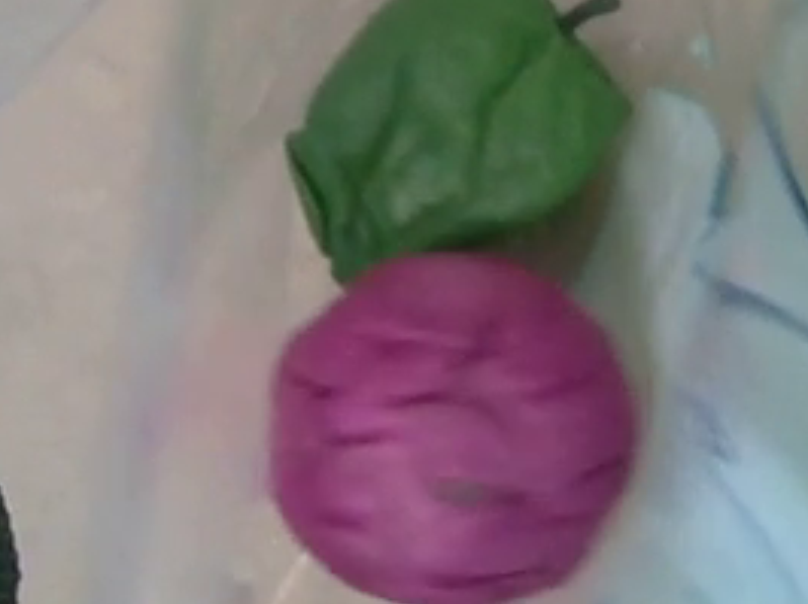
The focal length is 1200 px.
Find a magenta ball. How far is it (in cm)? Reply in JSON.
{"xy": [454, 426], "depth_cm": 24.6}
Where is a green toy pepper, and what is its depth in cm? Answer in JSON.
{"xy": [460, 116], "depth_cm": 28.3}
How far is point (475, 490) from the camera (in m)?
0.244
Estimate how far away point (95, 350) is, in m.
0.362
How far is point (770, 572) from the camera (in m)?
0.277
